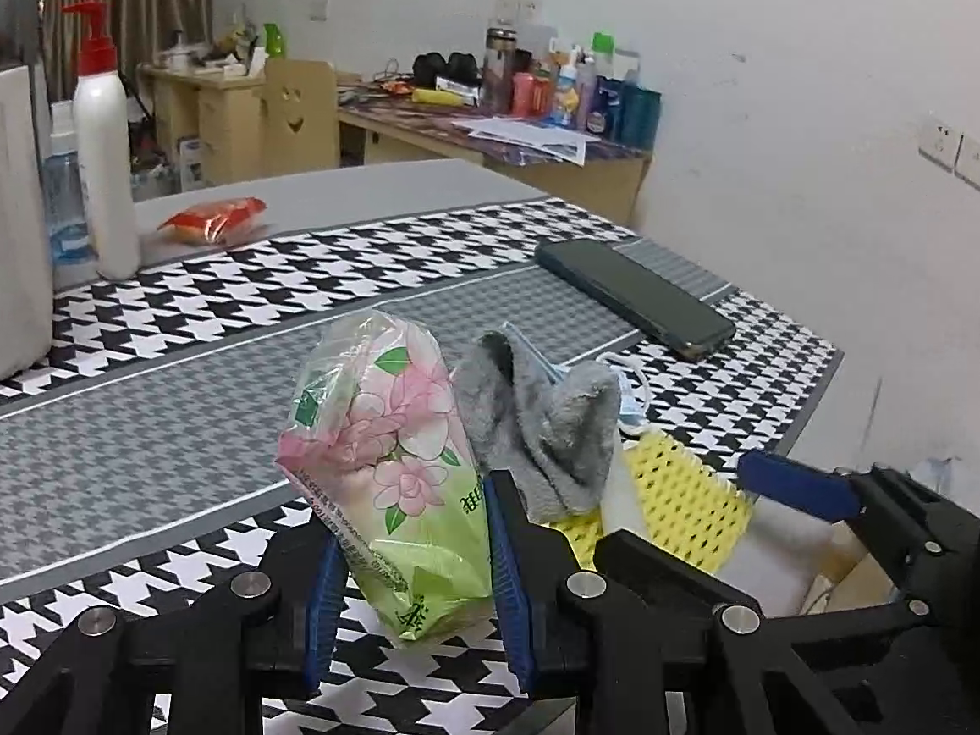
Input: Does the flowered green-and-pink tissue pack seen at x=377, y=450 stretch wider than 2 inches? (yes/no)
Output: no
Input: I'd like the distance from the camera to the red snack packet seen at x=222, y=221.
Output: 14.8 inches
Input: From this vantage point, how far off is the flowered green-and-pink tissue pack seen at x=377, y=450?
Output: 4.0 inches
